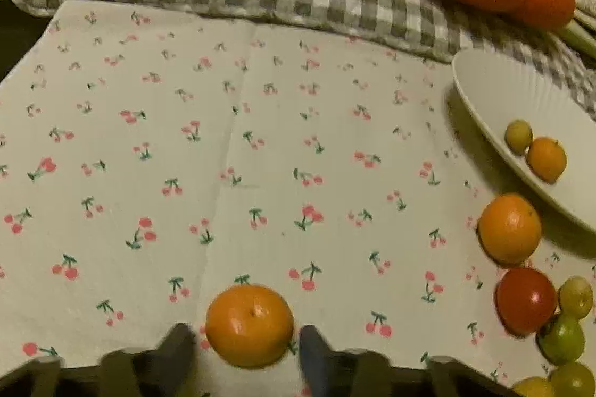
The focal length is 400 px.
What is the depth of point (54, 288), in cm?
17.2
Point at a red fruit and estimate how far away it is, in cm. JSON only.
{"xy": [524, 296], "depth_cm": 17.1}
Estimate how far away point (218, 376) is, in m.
0.16
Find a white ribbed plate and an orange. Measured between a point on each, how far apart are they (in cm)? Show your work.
White ribbed plate: pixel (501, 90), depth ≈ 29.3 cm
Orange: pixel (249, 320), depth ≈ 14.4 cm
Gap across the image ≈ 28.9 cm
Depth gap = 29.3 − 14.4 = 14.9 cm
Distance = √(gap across the image² + depth gap²) = √(28.9² + 14.9²) = 32.5 cm
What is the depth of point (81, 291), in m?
0.17
